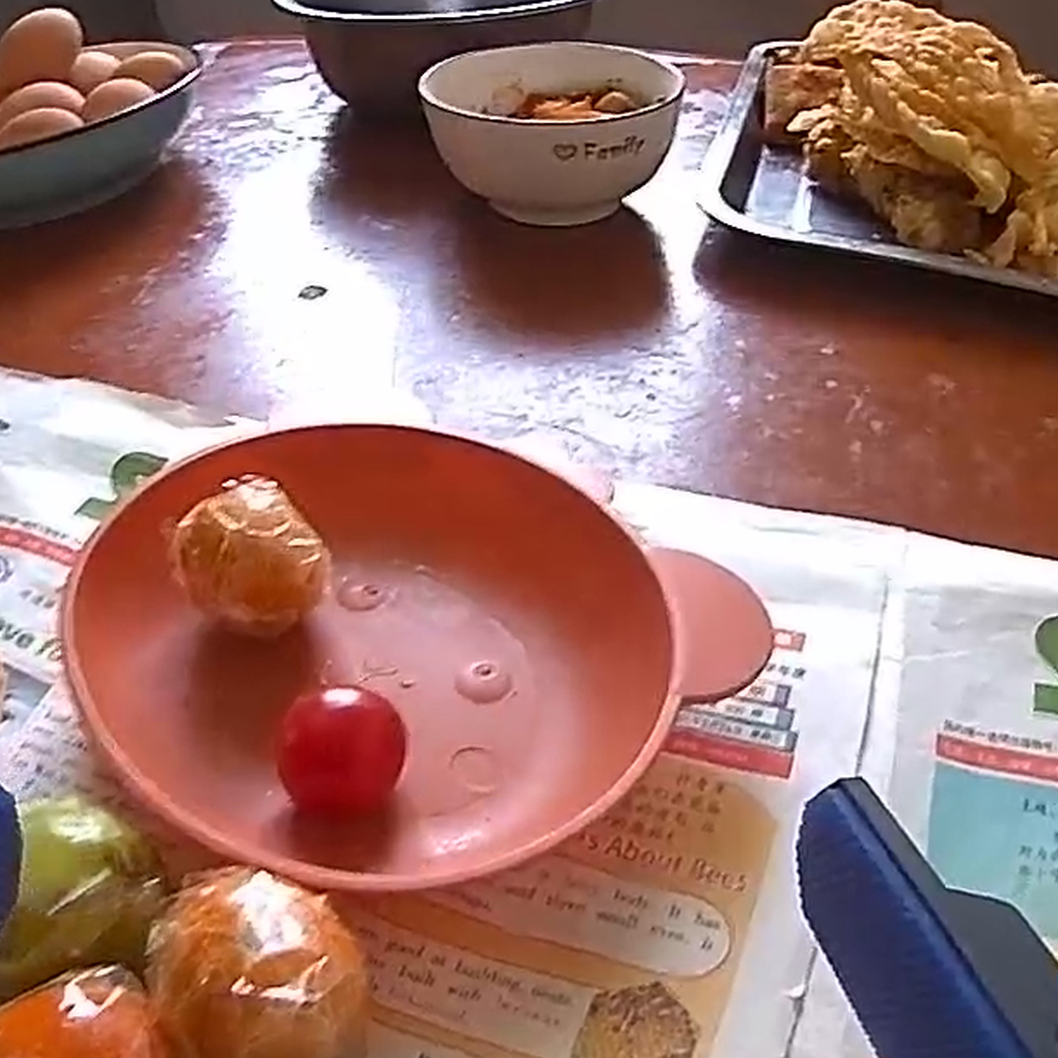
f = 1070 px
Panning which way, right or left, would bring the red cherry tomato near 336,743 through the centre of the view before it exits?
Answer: Left.
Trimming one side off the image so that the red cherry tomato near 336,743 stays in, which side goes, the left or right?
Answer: Right.
